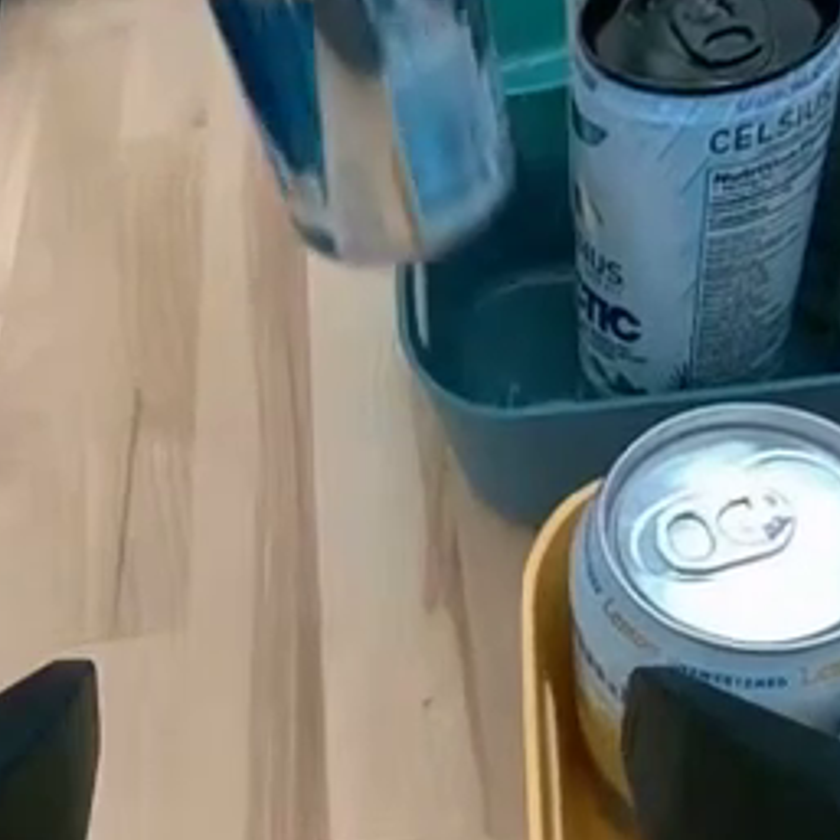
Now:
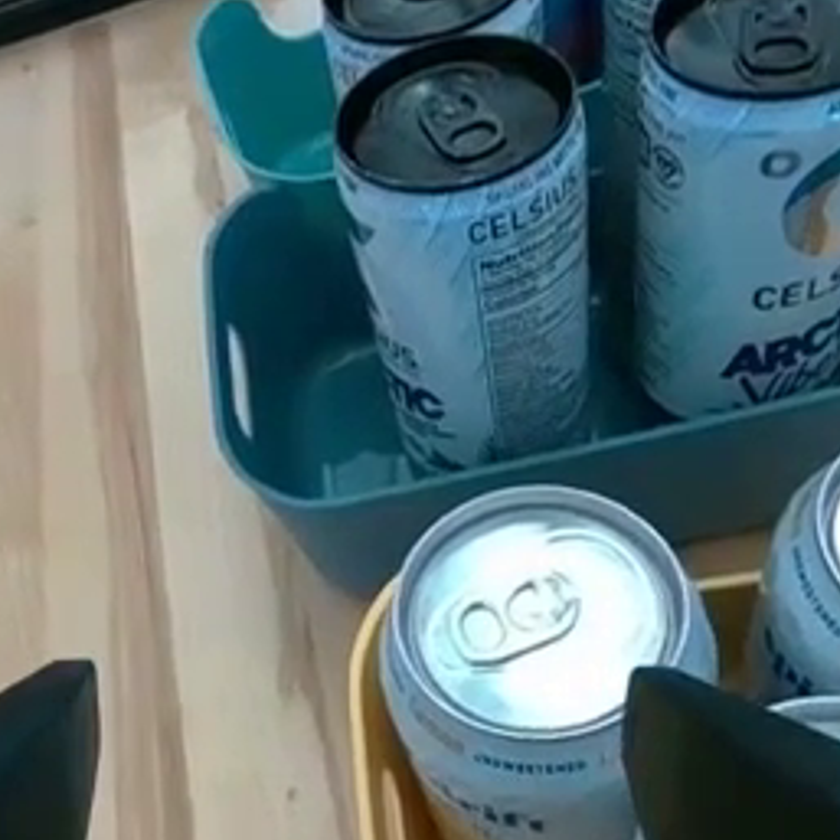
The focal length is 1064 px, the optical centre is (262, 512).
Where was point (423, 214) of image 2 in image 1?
[665, 117]
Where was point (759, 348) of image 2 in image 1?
out of view
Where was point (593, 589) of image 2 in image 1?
[810, 512]
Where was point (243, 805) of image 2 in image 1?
[377, 709]
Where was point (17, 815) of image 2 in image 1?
on the gripper
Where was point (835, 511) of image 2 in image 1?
out of view
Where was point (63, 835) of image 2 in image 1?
on the gripper
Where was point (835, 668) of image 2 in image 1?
out of view
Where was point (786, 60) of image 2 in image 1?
out of view
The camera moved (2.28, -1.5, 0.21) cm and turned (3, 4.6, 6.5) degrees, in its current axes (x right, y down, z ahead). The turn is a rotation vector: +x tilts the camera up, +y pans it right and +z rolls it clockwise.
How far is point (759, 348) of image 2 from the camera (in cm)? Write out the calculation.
In image 1: out of view, so can't triangulate
Estimated depth ≈ 26.7 cm
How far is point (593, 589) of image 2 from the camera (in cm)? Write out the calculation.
In image 1: (810, 512)
Lens distortion: small
Without the rotation = (810, 512) rotated by (-3, -4.6, -6.5) degrees = (706, 512)
Disparity in x = 706 - 593 = 113 px
Pixels from centre = 706 - 262 = 444 px
Depth = (focal length · move right - pixels from centre · move ahead) / disparity = (1064 · 2.28 - 444 · 0.21) / 113 = (2425.92 - 93.24) / 113 = 2332.68 / 113 = 20.6 cm
